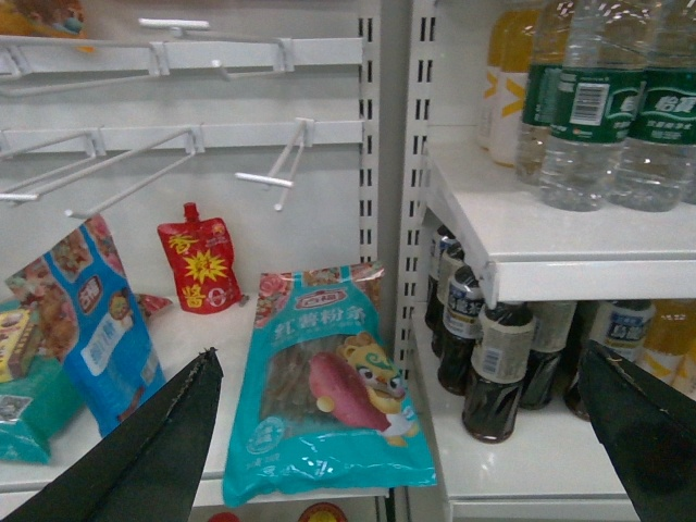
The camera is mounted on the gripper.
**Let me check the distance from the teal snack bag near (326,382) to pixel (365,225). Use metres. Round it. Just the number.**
0.30

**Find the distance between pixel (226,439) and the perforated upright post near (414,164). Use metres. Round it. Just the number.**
0.44

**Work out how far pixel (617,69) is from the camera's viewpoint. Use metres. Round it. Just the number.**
0.33

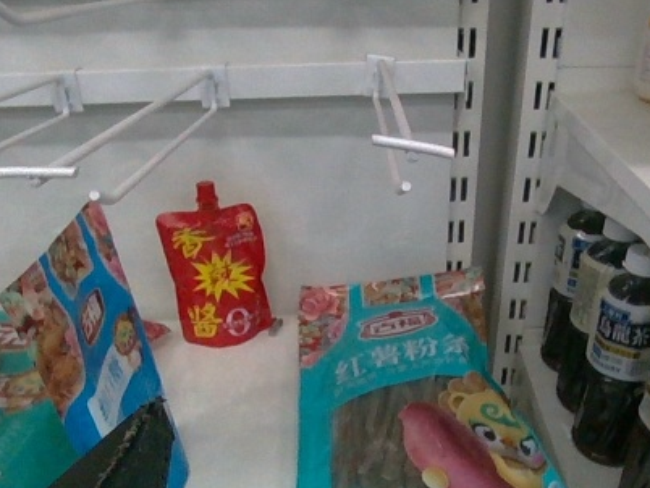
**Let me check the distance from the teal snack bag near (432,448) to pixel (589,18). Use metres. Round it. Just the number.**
0.41

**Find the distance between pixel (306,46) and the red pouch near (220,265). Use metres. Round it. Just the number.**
0.22

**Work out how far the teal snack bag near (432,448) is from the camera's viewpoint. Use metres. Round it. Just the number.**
0.47

